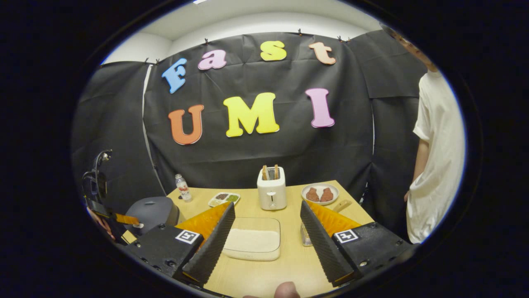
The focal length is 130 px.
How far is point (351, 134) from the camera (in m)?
0.821
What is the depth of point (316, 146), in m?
0.849
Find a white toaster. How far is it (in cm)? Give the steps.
Position in the image: (270, 187)
Edges: (257, 190), (285, 187)
Apparent size = √((285 − 257)² + (190 − 187)²) = 28 px
Physical size ≈ 11.9 cm
Distance from the camera = focal length × physical size / apparent size = 130 × 11.9 / 28 = 55.2 cm
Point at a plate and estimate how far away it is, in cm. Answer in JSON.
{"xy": [320, 186], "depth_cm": 69.2}
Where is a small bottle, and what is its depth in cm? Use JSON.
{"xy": [180, 181], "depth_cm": 60.2}
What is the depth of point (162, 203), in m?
0.336
